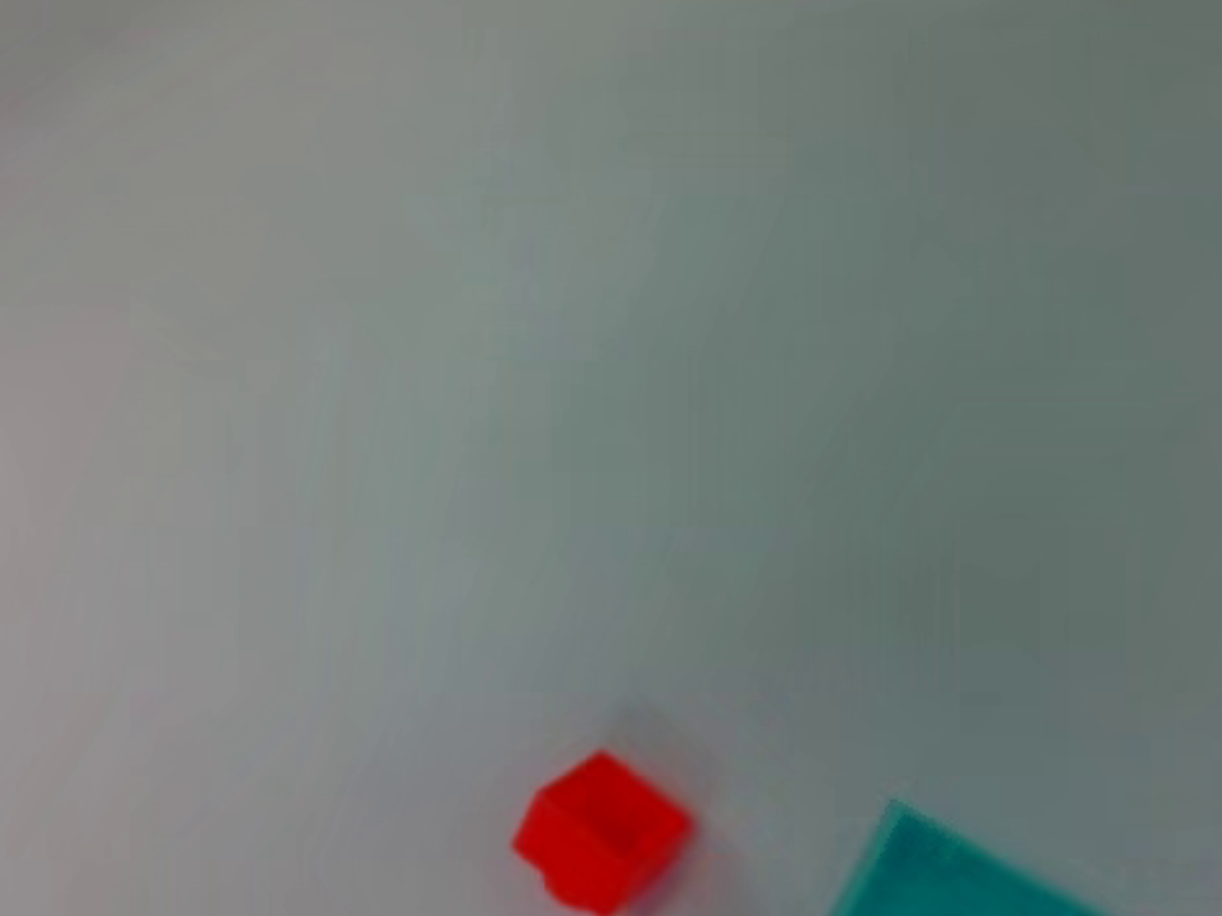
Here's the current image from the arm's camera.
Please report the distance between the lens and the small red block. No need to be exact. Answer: The camera is 194 millimeters from the small red block.
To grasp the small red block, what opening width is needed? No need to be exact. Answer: It measures about 18 millimeters.
